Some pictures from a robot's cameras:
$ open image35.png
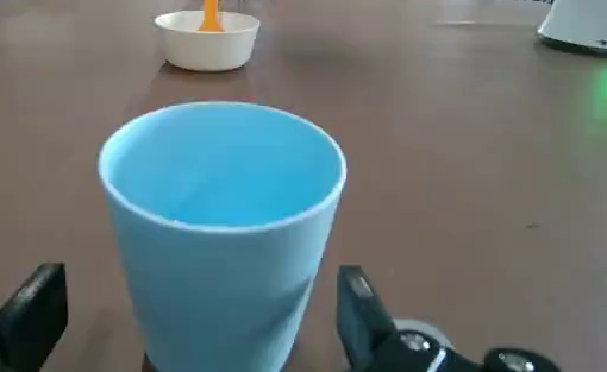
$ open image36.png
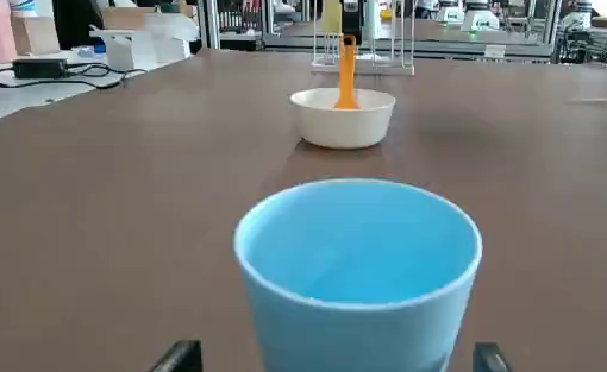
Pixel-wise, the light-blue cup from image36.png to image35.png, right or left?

Left.

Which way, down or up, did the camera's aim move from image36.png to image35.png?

Down.

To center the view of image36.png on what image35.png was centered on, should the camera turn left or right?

Right.

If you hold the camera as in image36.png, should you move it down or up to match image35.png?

Down.

